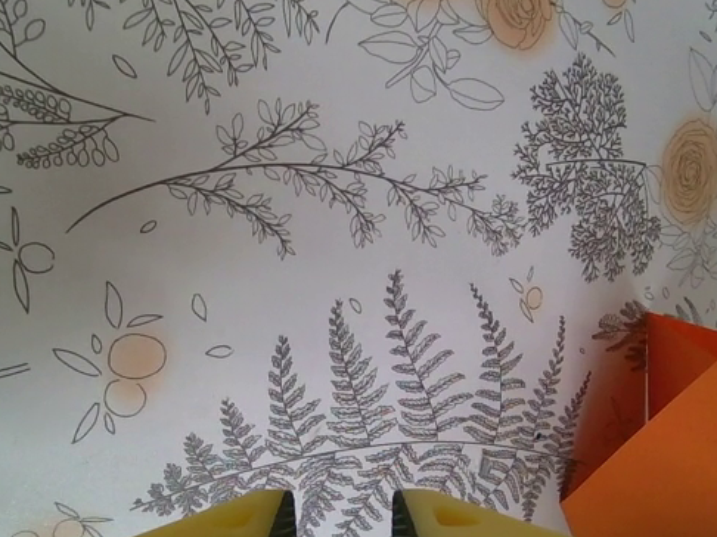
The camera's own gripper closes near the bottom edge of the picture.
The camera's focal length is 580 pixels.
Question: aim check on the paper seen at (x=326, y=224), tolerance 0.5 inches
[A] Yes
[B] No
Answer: B

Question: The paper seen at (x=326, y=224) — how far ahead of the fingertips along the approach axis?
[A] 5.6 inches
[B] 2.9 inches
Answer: B

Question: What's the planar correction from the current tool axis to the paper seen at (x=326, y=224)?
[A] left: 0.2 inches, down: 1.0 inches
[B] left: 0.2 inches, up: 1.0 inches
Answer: B

